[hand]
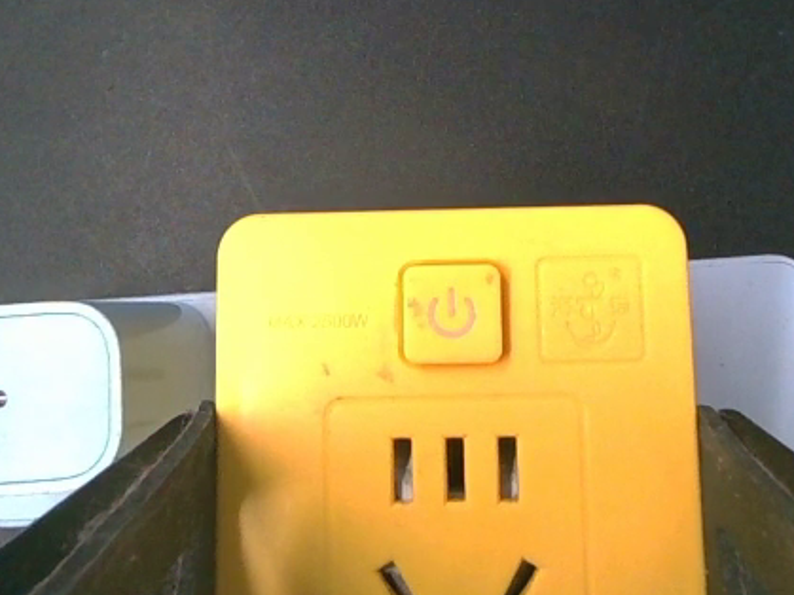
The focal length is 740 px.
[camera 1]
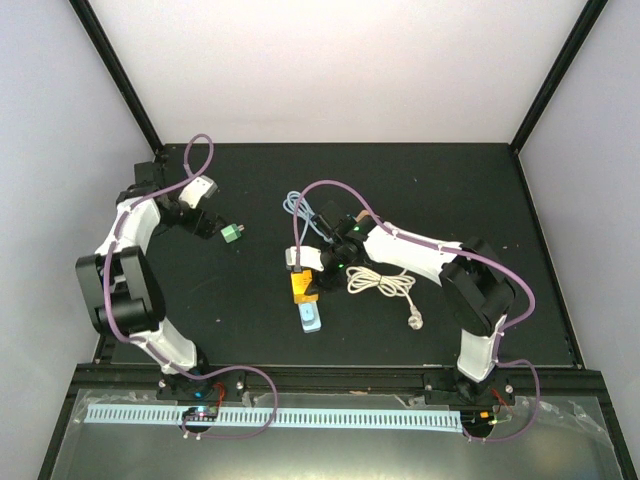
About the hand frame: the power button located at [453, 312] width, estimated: 12 millimeters
